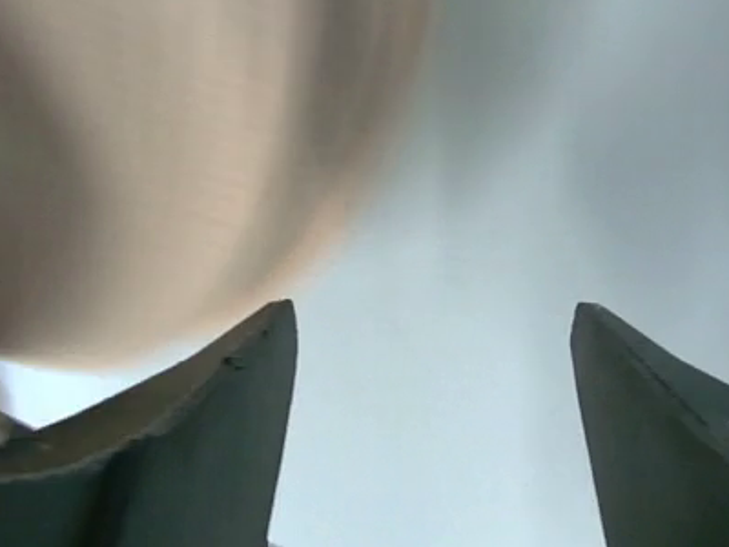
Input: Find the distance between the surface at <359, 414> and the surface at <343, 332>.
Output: 0.040 metres
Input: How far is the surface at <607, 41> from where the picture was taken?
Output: 0.214 metres
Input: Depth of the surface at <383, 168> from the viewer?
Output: 0.282 metres
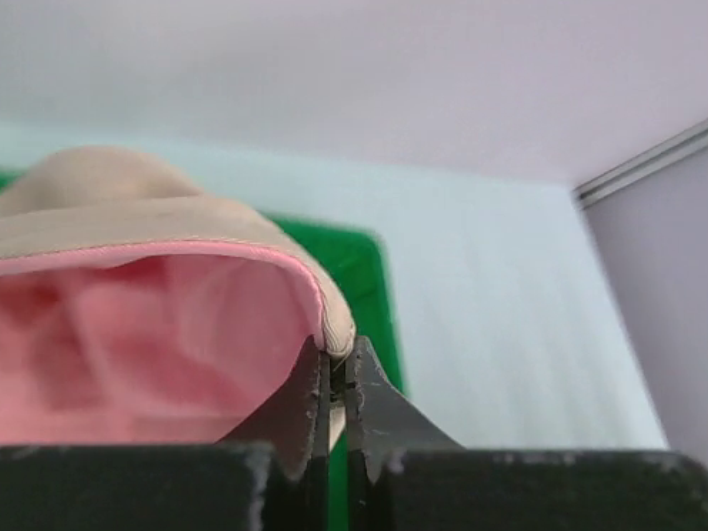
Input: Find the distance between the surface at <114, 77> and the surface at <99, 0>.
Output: 0.069 metres
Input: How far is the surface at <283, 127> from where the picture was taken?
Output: 0.477 metres
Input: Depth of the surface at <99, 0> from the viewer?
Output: 0.311 metres
